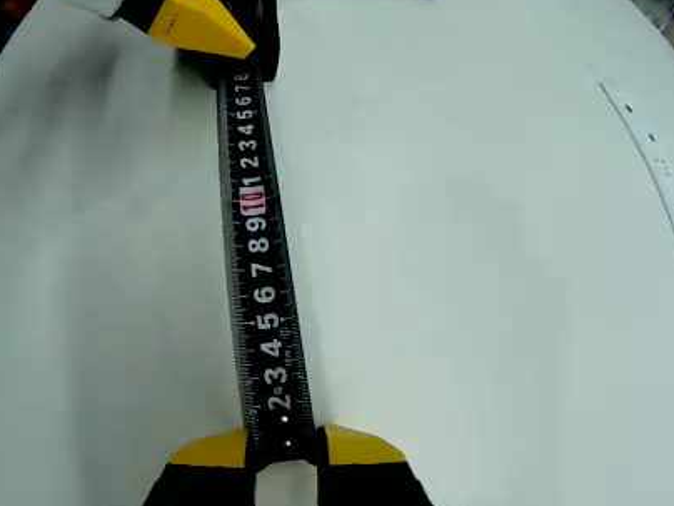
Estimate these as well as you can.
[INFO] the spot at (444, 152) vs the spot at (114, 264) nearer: the spot at (114, 264)
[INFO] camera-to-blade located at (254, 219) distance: 4.9 inches
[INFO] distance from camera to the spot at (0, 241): 5.3 inches
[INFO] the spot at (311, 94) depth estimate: 7.1 inches
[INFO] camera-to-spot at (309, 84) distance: 7.2 inches
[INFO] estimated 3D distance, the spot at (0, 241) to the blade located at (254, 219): 6.5 inches
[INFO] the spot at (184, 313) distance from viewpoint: 5.3 inches
